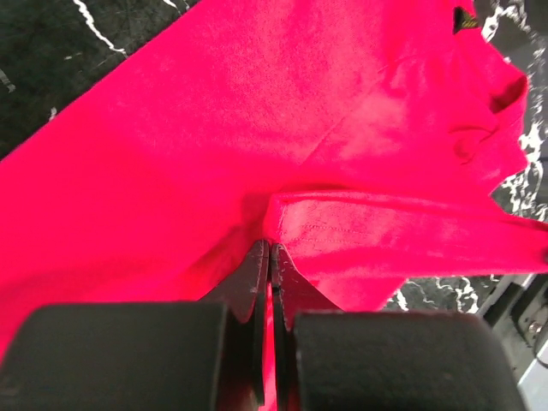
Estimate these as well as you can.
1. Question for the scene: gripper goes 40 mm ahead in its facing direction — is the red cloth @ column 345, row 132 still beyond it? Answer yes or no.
Yes.
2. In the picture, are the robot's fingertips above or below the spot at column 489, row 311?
Above.
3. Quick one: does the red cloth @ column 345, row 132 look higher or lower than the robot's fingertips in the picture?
Higher.
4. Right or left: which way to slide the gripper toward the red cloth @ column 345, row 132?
right
